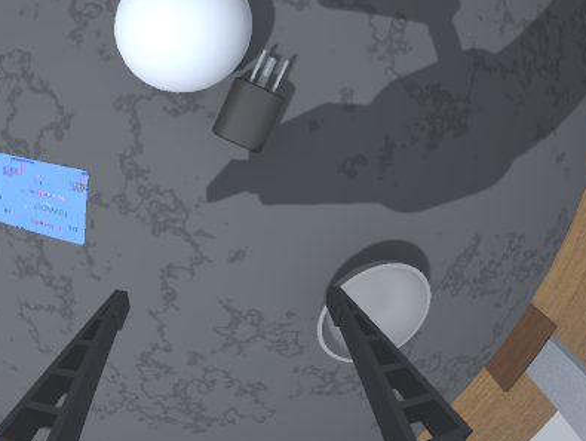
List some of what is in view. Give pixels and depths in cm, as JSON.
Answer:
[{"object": "ball", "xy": [183, 25], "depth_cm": 10.6}, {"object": "card", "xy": [37, 196], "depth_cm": 17.6}, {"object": "bowl", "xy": [382, 300], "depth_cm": 24.9}, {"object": "charger", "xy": [251, 109], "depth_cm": 15.5}]

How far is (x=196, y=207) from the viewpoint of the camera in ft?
0.656

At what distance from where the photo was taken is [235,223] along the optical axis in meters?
0.208

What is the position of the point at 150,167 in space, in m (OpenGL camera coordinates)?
(-0.086, 0.032, -0.185)

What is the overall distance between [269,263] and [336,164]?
0.259 feet

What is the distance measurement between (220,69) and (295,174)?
89 mm

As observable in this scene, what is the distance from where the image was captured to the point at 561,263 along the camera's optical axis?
1548mm

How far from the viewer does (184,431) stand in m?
0.284

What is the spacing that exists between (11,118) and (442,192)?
1.012 ft

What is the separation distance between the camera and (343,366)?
0.904 ft

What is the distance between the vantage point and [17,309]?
0.669 ft

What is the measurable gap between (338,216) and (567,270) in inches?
87.76

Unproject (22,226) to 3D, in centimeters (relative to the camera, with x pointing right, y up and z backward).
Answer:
(-19.0, -0.9, -18.0)

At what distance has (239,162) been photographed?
0.639 ft

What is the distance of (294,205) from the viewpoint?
0.211 meters
